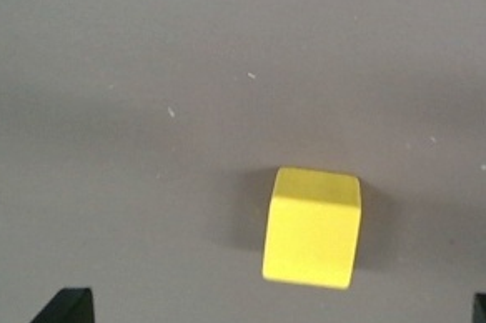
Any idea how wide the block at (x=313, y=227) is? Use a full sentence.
Measured across, the block at (x=313, y=227) comes to 0.051 m.
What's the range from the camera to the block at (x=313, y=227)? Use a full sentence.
The block at (x=313, y=227) sits 0.353 m from the camera.
